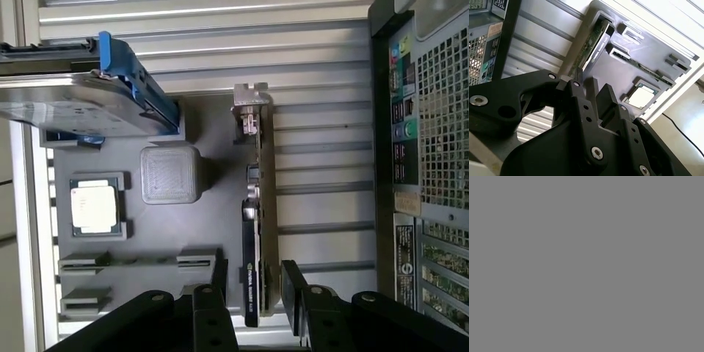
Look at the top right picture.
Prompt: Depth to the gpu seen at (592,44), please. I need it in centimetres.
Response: roughly 19 centimetres

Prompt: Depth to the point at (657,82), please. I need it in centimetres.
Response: roughly 29 centimetres

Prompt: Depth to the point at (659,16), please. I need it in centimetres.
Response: roughly 24 centimetres

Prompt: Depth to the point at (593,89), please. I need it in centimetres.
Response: roughly 25 centimetres

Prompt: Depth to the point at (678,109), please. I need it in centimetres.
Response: roughly 152 centimetres

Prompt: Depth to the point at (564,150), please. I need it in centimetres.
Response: roughly 6 centimetres

